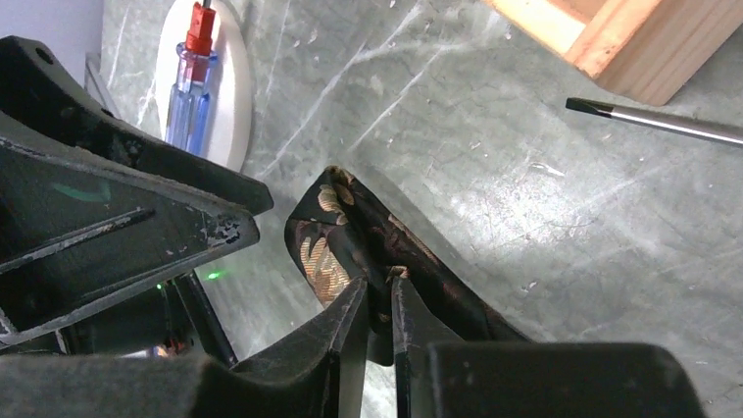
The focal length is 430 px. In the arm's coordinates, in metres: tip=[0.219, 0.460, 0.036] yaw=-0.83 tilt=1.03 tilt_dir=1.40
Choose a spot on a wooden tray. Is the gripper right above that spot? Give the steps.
Wooden tray: at (639, 43)
Where the gripper would land: (421, 277)
Gap right in the image ≈ 0.086 m
Gap up in the image ≈ 0.058 m
Image right, in the arm's axes = (cos(yaw), sin(yaw)) = (cos(-0.83), sin(-0.83)) = (0.675, -0.738)
Image up, in the arm's axes = (-sin(yaw), cos(yaw)) = (0.738, 0.675)
Move = gap right × image right + gap up × image up = 0.086 × (0.675, -0.738) + 0.058 × (0.738, 0.675) = (0.101, -0.024) m
Target = tip + move = (0.219, 0.460) + (0.101, -0.024) = (0.320, 0.436) m
Distance to move = √(0.101² + (-0.024)²) = 0.104 m
Lined up (within 0.02 m)? 0.104 ≥ 0.02, so no
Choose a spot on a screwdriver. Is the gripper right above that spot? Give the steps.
Screwdriver: at (198, 58)
Where the gripper would land: (421, 277)
Gap right in the image ≈ -0.131 m
Gap up in the image ≈ 0.101 m
Image right, in the arm's axes = (cos(yaw), sin(yaw)) = (cos(-0.83), sin(-0.83)) = (0.675, -0.738)
Image up, in the arm's axes = (-sin(yaw), cos(yaw)) = (0.738, 0.675)
Move = gap right × image right + gap up × image up = -0.131 × (0.675, -0.738) + 0.101 × (0.738, 0.675) = (-0.014, 0.165) m
Target = tip + move = (0.219, 0.460) + (-0.014, 0.165) = (0.205, 0.625) m
Distance to move = √((-0.014)² + 0.165²) = 0.166 m
Lined up (within 0.02 m)? 0.166 ≥ 0.02, so no
